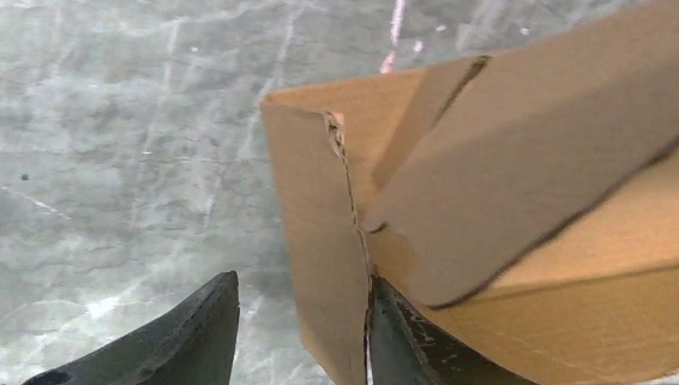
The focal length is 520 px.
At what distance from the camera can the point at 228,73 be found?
0.16m

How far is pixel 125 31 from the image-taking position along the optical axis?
0.495ft

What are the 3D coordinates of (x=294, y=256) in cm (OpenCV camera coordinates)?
(-1.5, 2.1, 17.2)

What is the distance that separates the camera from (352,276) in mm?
138

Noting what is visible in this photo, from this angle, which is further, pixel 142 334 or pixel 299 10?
pixel 299 10

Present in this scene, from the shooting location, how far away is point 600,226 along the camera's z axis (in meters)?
0.20

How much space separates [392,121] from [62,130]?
0.10 metres

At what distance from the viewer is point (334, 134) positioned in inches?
4.97

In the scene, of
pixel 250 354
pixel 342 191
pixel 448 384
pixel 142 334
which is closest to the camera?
pixel 448 384

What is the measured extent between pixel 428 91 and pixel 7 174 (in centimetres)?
13.3

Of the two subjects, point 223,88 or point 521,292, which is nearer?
point 223,88

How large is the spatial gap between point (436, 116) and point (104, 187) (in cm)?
10.5

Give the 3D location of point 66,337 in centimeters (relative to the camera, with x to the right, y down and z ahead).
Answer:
(-9.4, 5.0, 17.2)

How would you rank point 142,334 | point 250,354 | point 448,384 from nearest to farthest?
point 448,384, point 142,334, point 250,354

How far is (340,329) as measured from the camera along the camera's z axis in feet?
0.51

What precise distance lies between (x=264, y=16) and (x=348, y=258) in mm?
77

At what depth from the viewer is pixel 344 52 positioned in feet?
0.54

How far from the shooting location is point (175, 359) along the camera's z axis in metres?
0.08

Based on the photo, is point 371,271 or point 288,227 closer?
point 371,271

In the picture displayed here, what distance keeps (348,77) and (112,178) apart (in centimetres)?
8.1

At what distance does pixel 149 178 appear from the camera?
0.16m

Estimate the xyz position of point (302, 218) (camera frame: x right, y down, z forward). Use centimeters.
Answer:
(-1.1, 0.8, 15.7)

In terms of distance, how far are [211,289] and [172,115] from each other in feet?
0.21
